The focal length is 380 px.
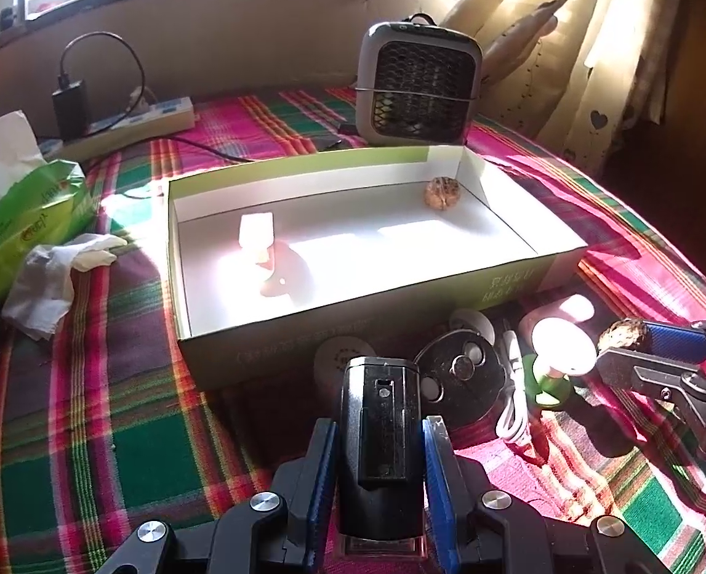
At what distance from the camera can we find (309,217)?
0.261 metres

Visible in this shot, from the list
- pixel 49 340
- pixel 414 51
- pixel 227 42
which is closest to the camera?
pixel 49 340

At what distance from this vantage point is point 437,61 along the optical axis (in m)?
0.306

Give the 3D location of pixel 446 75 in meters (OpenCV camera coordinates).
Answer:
(0.085, -0.205, 0.315)

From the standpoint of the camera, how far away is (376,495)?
0.095 metres

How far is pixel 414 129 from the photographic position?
0.350 metres

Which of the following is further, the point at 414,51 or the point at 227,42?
the point at 227,42

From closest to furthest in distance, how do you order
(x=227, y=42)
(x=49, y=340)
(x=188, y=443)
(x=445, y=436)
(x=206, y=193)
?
(x=445, y=436)
(x=188, y=443)
(x=49, y=340)
(x=206, y=193)
(x=227, y=42)

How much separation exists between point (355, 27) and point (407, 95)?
36.0cm

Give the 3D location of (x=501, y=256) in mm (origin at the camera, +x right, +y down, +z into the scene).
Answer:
(102, -23, 249)

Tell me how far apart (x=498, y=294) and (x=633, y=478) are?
0.127 meters

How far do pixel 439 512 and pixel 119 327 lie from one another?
185 mm

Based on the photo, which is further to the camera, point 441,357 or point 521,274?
point 521,274

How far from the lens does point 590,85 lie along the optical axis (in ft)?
2.288

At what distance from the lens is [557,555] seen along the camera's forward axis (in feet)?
0.179

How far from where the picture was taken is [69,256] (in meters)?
0.179

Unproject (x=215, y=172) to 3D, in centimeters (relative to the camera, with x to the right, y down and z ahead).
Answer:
(-9.3, -7.9, 23.6)

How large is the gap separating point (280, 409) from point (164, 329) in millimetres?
80

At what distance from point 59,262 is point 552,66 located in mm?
898

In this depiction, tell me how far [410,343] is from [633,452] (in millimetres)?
137

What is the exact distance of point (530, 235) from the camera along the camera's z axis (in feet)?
0.853

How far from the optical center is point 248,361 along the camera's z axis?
0.152 meters

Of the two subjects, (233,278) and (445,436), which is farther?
(233,278)
